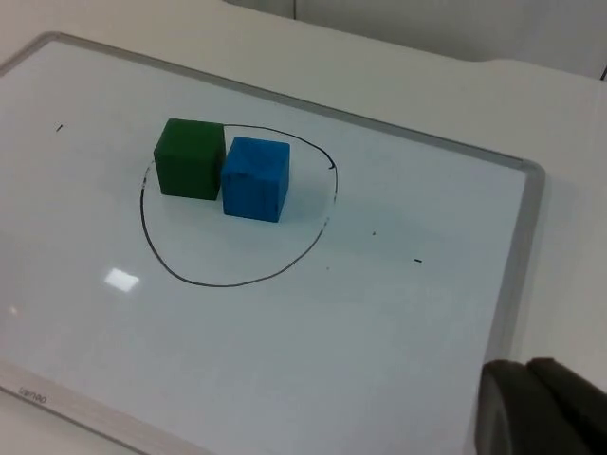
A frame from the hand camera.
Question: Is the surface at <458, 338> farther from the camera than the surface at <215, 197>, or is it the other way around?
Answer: the surface at <215, 197>

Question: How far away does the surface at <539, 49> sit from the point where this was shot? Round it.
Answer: 27 in

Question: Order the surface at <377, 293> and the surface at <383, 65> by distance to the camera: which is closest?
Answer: the surface at <377, 293>

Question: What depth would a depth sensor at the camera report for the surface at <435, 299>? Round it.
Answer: 18 in

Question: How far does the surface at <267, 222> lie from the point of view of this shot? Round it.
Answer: 20 in

